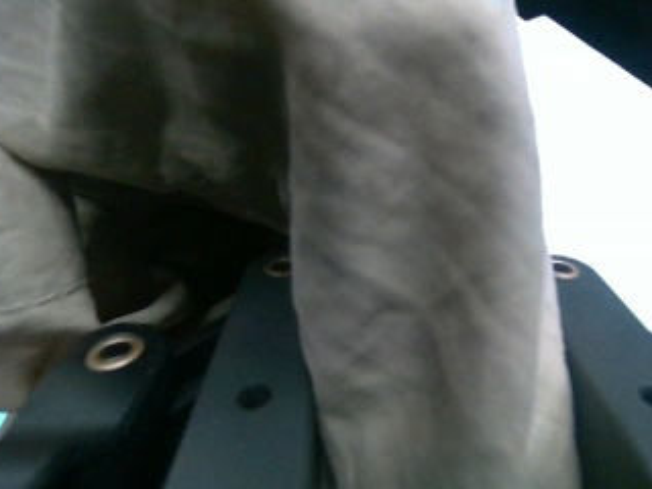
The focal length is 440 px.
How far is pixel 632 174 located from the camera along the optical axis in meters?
0.437

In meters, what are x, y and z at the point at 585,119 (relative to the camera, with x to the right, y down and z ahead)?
(0.301, -0.145, 0.482)

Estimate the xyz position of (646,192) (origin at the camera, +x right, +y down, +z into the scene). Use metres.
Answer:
(0.332, -0.054, 0.425)

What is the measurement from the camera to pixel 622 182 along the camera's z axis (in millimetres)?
429

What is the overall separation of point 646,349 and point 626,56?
65.0cm

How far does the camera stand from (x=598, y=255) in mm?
373

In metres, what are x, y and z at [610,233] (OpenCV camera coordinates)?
(0.266, -0.010, 0.389)

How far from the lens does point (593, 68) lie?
54.5 cm

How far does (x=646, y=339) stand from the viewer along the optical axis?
0.202 feet

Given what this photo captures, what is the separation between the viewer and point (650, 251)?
0.381 meters

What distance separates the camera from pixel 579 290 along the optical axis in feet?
0.242

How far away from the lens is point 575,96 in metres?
0.506

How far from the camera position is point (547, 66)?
534mm
